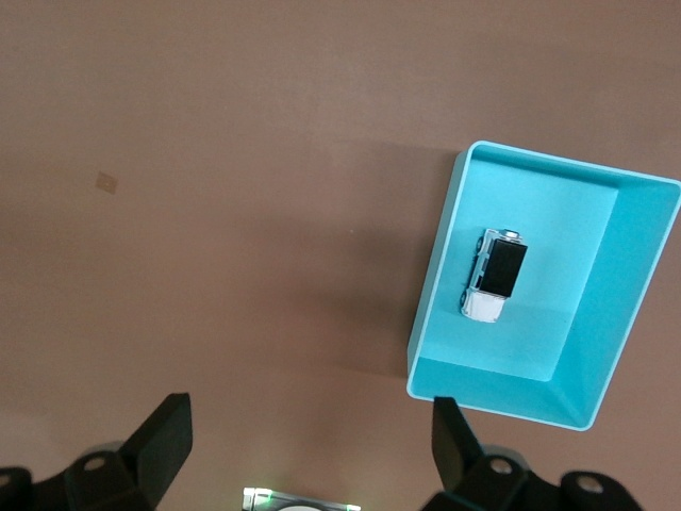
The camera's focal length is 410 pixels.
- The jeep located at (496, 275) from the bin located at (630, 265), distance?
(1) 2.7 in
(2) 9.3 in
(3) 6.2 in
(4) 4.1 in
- 3
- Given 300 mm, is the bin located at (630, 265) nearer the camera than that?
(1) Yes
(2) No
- 2
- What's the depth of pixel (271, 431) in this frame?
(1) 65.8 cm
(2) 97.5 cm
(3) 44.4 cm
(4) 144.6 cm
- 1
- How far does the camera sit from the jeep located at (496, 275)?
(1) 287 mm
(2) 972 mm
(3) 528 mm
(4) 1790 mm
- 3
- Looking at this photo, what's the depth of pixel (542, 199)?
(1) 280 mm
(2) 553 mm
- 2
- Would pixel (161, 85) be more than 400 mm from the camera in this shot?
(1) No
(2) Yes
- 2
